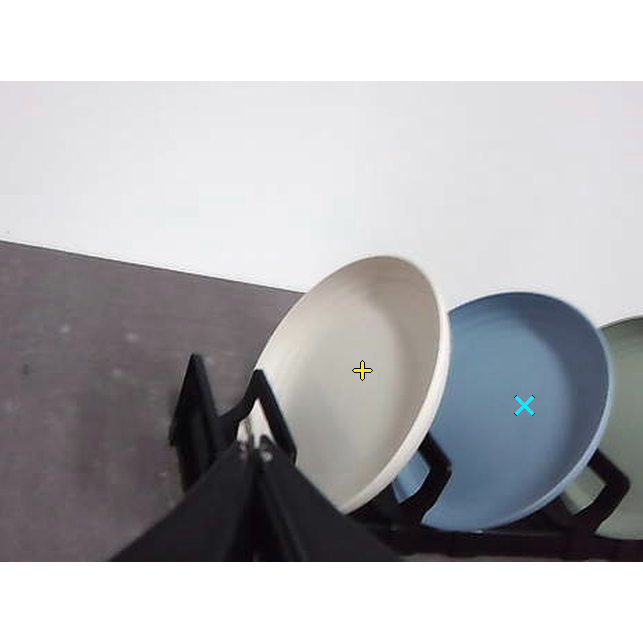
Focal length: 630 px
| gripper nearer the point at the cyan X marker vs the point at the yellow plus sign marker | The point at the yellow plus sign marker |
